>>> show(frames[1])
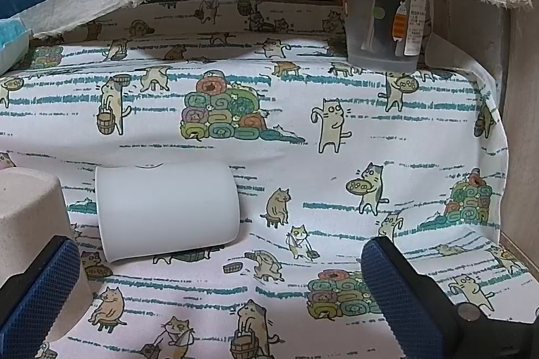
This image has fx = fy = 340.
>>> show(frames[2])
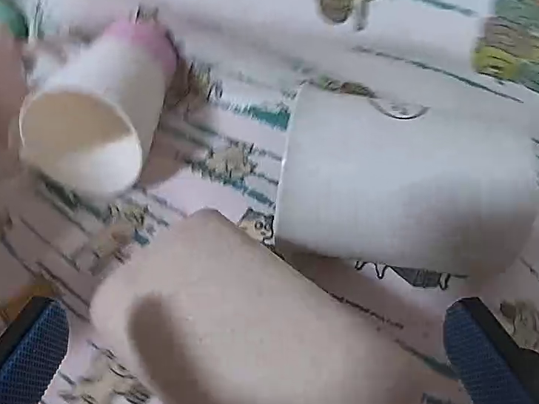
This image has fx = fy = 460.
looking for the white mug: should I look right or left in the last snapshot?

right

